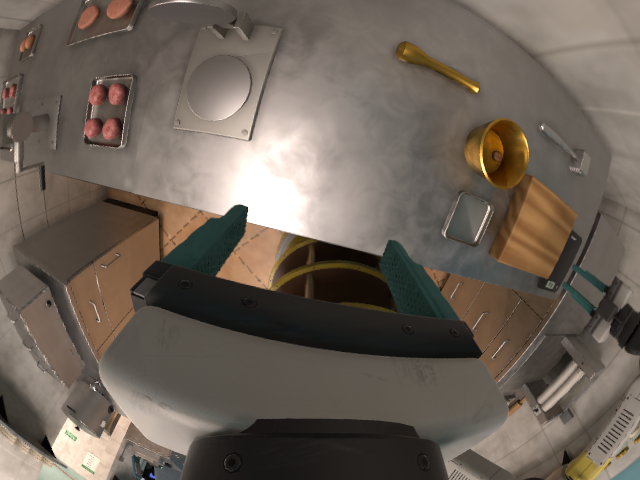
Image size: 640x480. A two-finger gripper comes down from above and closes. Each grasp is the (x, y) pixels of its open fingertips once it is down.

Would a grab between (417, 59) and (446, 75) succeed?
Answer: No

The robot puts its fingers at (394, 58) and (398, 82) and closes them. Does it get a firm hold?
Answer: No

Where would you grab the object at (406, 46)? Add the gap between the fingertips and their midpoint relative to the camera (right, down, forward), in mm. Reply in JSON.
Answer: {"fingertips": [[433, 82], [438, 56]], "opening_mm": 61, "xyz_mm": [221, -324, 343]}

